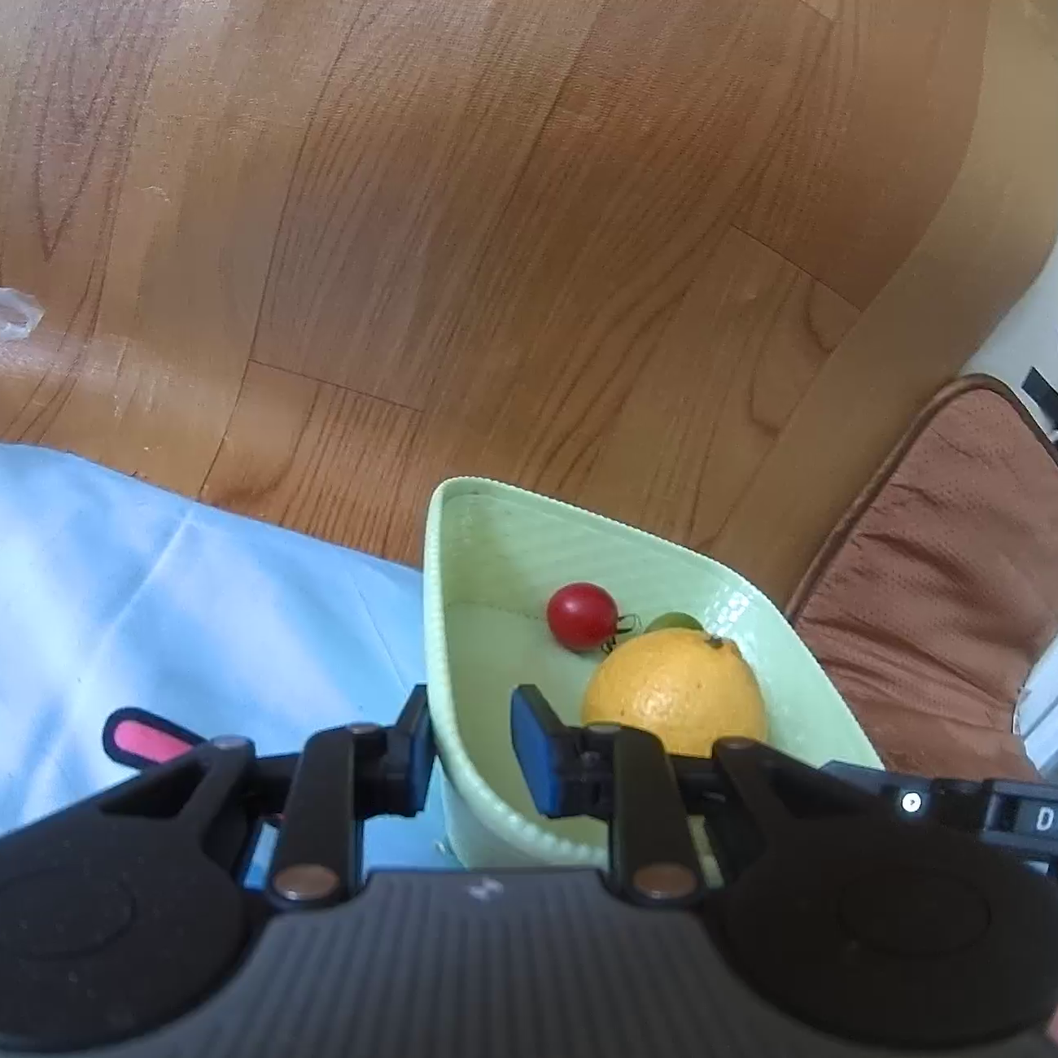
Say the depth of the brown cushion at pixel (x=928, y=608). A rough figure will do. Use a full sentence.
=> Measured from the camera, the brown cushion at pixel (x=928, y=608) is 339 millimeters away.
What's the grasp width for the red tomato at pixel (x=580, y=611)? A rough figure will do. Use a full sentence.
=> The red tomato at pixel (x=580, y=611) measures 29 millimeters across.
Which is closer: the pale green bowl at pixel (x=499, y=545), the yellow lemon at pixel (x=679, y=684)? Use a full sentence.
=> Between the pale green bowl at pixel (x=499, y=545) and the yellow lemon at pixel (x=679, y=684), the one that comes first in depth is the yellow lemon.
What is the depth value of the red tomato at pixel (x=580, y=611)? A rough figure will do. Use a full sentence.
=> From the viewpoint of this photo, the red tomato at pixel (x=580, y=611) is 240 millimeters away.
